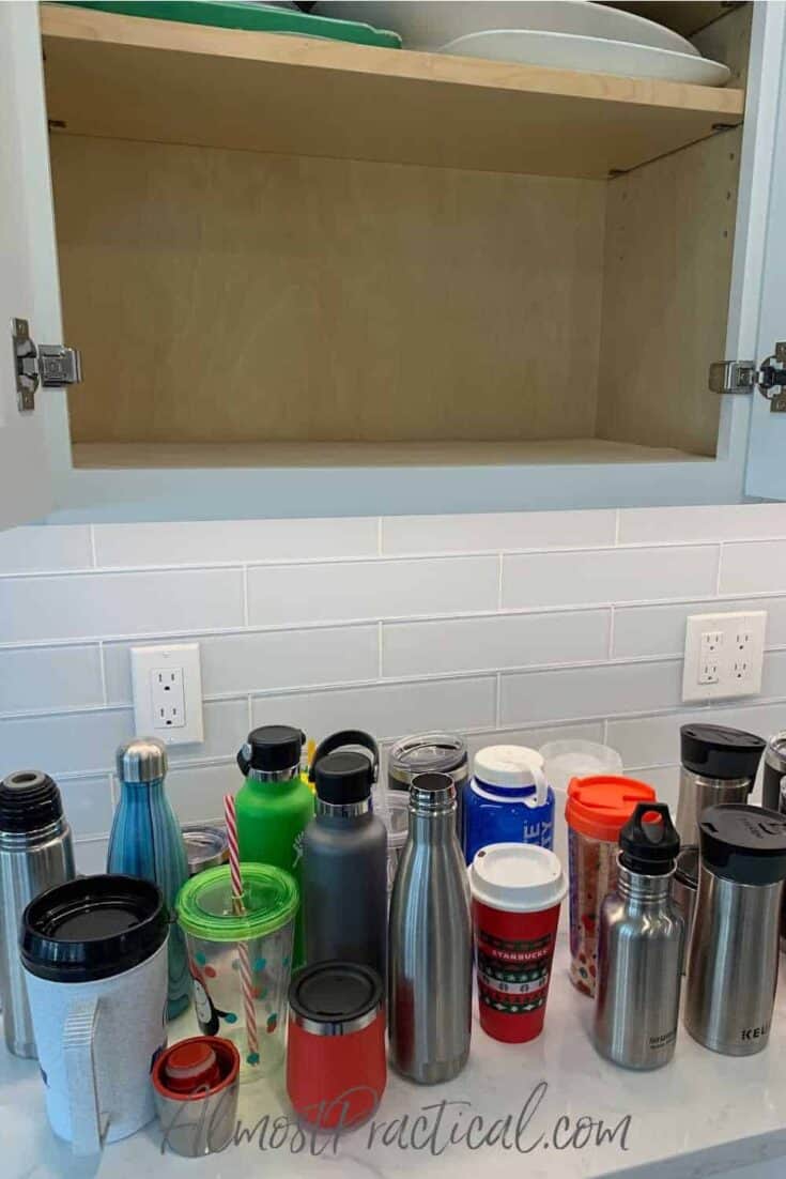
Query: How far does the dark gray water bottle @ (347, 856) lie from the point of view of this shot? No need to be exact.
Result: 98 centimeters
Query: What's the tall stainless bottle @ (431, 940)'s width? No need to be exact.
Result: 7 centimeters
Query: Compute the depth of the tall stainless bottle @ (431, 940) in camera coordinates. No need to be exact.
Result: 96 centimeters
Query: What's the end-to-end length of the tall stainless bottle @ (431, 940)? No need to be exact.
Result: 25 centimeters
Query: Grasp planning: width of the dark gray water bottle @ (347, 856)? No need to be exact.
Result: 7 centimeters
